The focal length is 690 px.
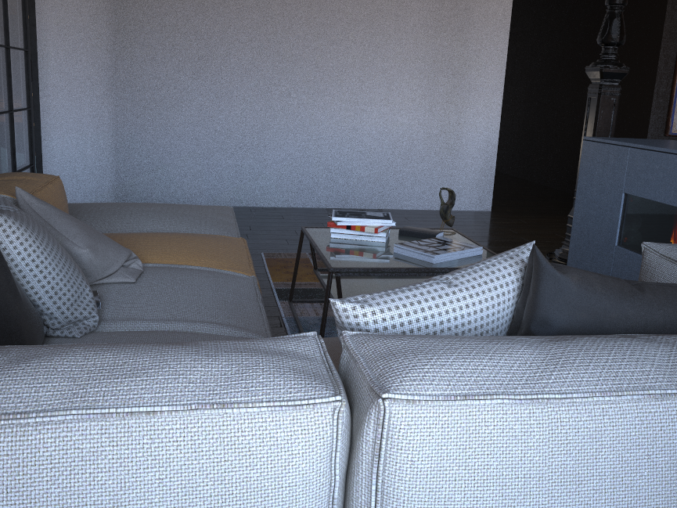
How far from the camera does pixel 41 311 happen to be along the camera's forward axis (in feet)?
5.72

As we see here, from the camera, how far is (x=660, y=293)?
138 cm

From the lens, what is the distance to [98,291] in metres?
2.09

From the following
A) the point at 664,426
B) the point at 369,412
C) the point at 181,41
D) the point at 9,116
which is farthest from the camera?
the point at 181,41

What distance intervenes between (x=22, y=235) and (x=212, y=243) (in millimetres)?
1232

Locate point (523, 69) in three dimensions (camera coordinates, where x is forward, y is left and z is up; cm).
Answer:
(918, -245, 244)

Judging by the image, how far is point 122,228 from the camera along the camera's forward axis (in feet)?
10.5

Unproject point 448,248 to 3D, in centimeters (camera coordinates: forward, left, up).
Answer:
(283, -45, 2)

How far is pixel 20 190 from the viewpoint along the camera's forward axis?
228 cm

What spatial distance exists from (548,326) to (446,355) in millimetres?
350

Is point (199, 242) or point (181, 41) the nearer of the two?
point (199, 242)

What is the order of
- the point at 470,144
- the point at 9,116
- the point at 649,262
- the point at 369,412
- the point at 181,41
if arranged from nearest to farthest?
the point at 369,412
the point at 649,262
the point at 9,116
the point at 181,41
the point at 470,144

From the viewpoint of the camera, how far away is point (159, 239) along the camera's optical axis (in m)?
2.82

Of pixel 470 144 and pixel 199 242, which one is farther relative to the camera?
pixel 470 144

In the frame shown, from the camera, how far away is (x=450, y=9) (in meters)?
6.00

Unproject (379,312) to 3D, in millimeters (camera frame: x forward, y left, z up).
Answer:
(1229, -73, -104)

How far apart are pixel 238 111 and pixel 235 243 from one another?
3086 millimetres

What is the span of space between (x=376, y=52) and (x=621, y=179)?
2790 millimetres

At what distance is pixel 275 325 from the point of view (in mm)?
3125

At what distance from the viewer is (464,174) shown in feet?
20.9

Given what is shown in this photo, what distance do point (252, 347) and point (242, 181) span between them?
16.6ft

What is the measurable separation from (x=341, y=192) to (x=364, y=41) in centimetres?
132

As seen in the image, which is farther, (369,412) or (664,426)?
(664,426)
